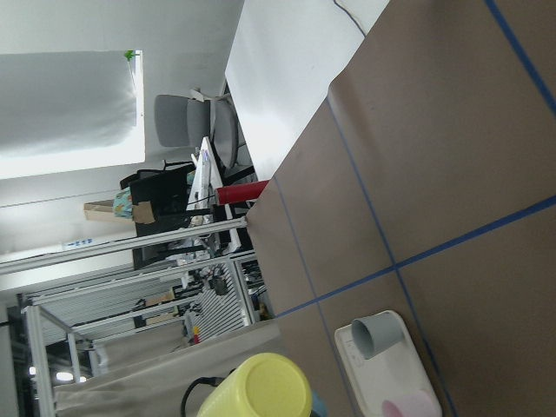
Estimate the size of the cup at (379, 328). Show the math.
Physical size ≈ 9.8 cm
Opposite edges: (354, 343), (397, 319)
Size in pixels = √((397 − 354)² + (343 − 319)²) = 49 px
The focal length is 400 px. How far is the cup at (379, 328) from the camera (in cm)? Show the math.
Depth = focal length × physical size / size in pixels = 400 × 9.8 / 49 = 80.0 cm
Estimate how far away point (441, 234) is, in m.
0.658
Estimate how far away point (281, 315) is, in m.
1.420
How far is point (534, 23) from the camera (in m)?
0.464
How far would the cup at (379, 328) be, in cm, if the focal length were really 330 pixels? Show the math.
Depth = focal length × physical size / size in pixels = 330 × 9.8 / 49 = 66.0 cm
